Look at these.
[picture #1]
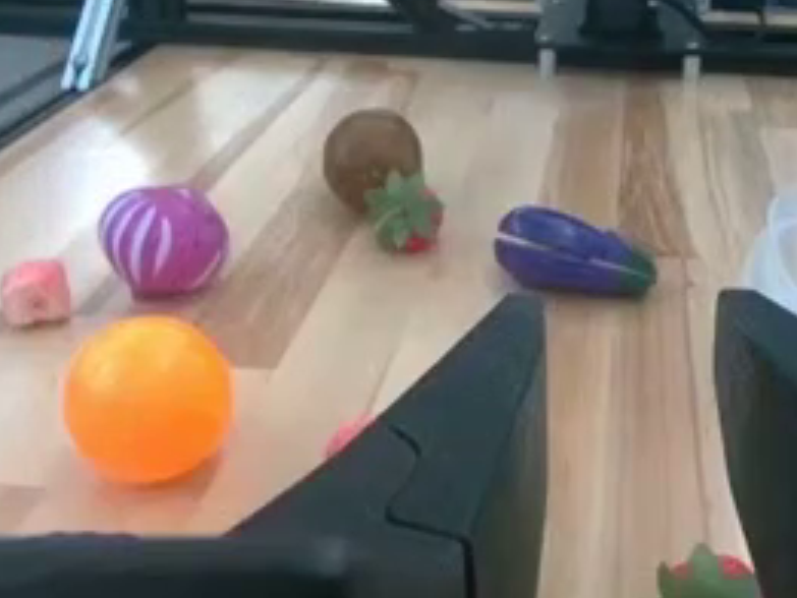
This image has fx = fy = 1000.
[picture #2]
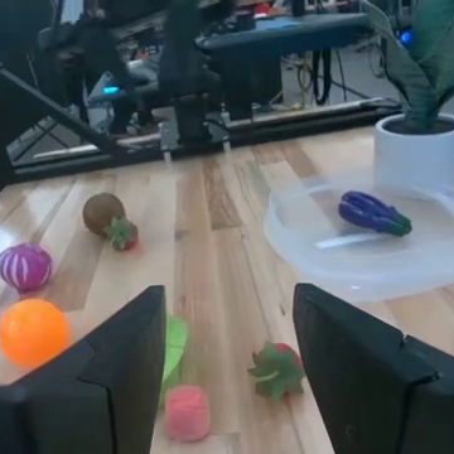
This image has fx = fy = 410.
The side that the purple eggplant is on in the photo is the right.
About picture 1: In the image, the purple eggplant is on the right.
